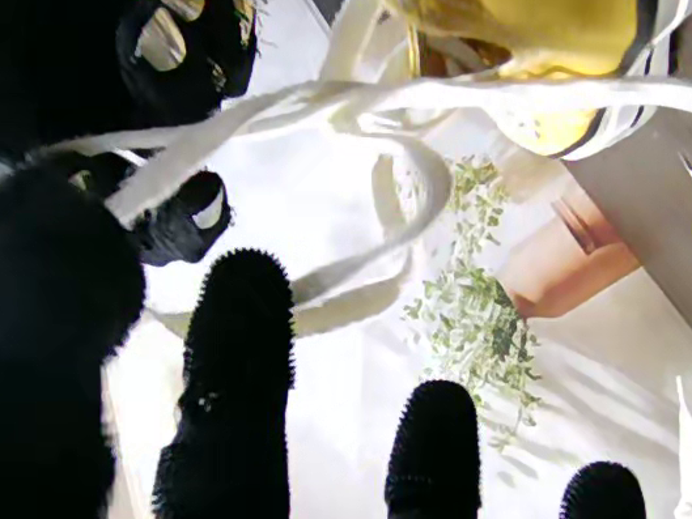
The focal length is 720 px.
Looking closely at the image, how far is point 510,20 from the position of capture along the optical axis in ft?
0.366

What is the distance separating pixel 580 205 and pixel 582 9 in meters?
0.521

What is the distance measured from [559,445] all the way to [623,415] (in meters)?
0.055

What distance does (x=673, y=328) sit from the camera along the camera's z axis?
53.5cm

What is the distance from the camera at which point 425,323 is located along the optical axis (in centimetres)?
64.7

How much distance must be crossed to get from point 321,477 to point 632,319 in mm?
303

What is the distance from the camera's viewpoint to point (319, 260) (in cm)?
72.1

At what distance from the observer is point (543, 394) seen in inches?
22.47

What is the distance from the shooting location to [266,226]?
2.529ft

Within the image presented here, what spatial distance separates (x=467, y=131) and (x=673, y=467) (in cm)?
35.5

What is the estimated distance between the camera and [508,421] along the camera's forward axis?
22.74 inches

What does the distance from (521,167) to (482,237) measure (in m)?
0.073

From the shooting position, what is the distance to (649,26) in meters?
0.119

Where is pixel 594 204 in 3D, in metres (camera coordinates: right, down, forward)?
(0.212, -0.046, 0.598)

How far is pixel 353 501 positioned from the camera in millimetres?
616

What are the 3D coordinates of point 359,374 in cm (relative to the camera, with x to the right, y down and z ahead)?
(1.3, 10.8, 66.2)

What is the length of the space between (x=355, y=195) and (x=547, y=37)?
612 millimetres

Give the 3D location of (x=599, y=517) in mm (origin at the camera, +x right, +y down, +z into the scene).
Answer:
(45, 45, 122)
